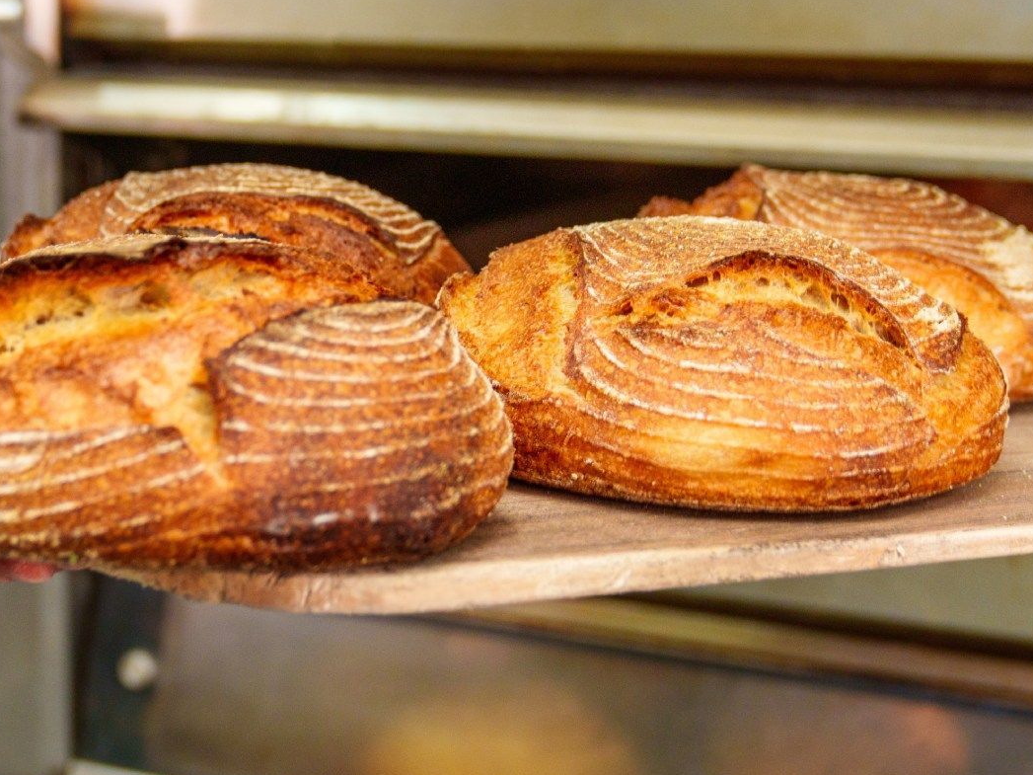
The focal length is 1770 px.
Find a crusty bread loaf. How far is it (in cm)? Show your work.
Location: (727, 368)
Edge pixels: (439, 302), (1005, 409)
Size in the image = √((1005 - 439)² + (409 - 302)²) = 576 px
Physical size ≈ 25.6 cm
Depth = focal length × physical size / size in the image = 1770 × 25.6 / 576 = 78.7 cm
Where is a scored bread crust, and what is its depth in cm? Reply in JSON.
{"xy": [176, 412], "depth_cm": 65.7}
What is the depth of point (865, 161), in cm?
106.4
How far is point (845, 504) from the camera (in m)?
0.761
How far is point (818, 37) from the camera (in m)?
1.080
